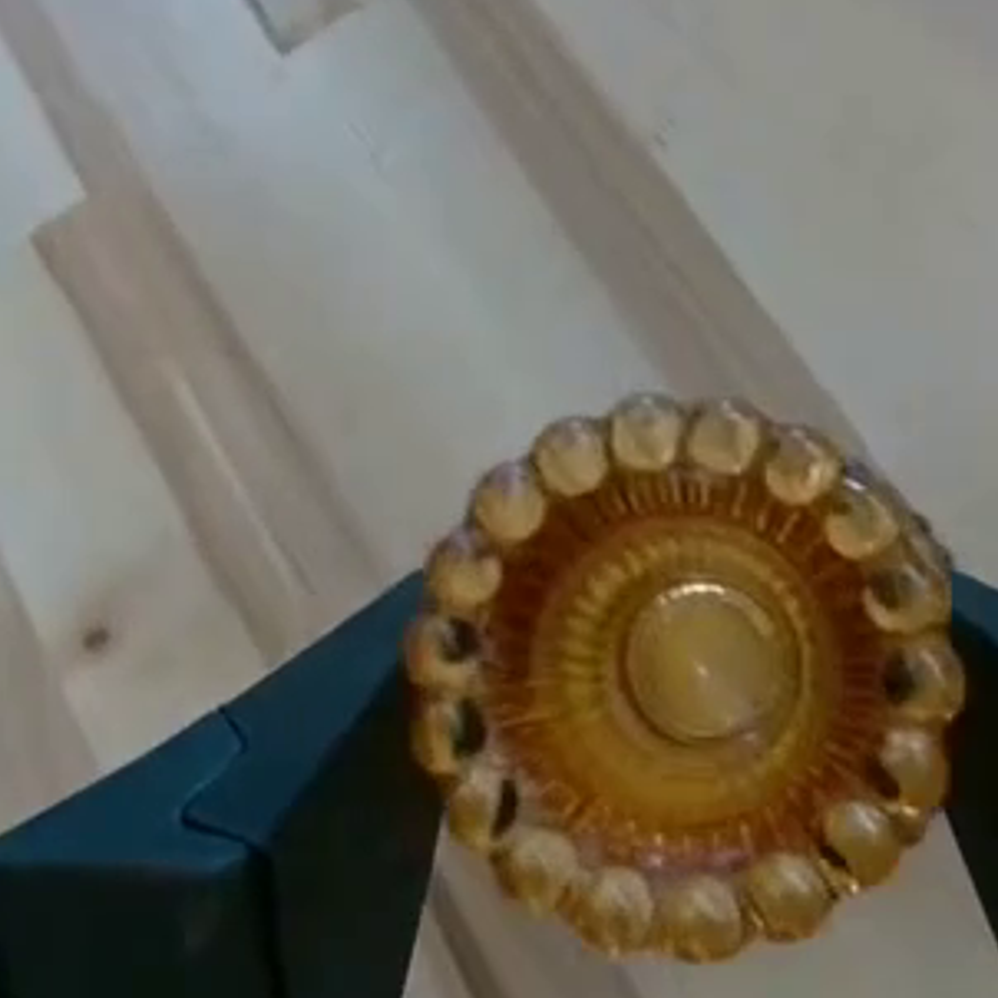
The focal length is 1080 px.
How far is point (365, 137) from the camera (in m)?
0.185
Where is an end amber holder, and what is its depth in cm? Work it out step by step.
Location: (685, 665)
Edges: (411, 679), (963, 679)
Size in the image = 963 - 411 = 552 px
Actual size ≈ 4.4 cm
Depth = focal length * actual size / size in the image = 1080 * 4.4 / 552 = 8.6 cm
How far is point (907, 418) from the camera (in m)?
0.160
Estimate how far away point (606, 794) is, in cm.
9.0
